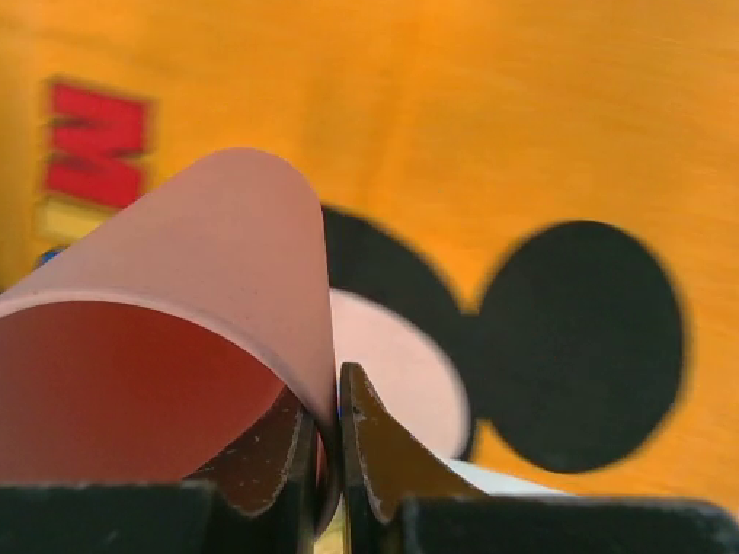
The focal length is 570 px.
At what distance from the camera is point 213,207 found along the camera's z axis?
0.495 feet

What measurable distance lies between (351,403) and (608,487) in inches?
13.18

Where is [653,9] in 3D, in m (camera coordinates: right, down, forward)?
(0.148, -0.140, 0.305)

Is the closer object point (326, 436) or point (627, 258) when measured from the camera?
point (326, 436)

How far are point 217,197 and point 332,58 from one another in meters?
0.20

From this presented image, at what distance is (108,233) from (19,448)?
5.5 centimetres

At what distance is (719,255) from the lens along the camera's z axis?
33.4cm

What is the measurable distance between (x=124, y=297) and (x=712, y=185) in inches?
13.04

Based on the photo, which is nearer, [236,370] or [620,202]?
[236,370]

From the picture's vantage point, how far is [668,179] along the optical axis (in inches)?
12.85

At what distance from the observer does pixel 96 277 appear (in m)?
0.10

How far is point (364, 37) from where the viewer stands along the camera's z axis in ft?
1.07

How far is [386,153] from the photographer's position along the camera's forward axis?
0.34 m

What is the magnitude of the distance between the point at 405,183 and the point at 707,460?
0.26 m

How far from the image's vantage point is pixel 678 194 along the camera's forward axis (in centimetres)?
32.8

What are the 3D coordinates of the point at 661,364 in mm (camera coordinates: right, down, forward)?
(179, 54, 354)

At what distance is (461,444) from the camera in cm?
38.5

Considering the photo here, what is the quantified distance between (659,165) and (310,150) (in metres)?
0.20

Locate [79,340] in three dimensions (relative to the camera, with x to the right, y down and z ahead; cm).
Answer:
(-8.1, 1.8, 15.5)

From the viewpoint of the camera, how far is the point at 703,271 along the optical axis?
337 millimetres

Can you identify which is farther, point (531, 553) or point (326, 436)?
point (326, 436)

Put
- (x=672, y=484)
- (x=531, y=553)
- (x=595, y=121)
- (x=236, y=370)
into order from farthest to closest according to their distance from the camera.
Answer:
(x=672, y=484)
(x=595, y=121)
(x=236, y=370)
(x=531, y=553)

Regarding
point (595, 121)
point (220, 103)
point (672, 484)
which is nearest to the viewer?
point (595, 121)
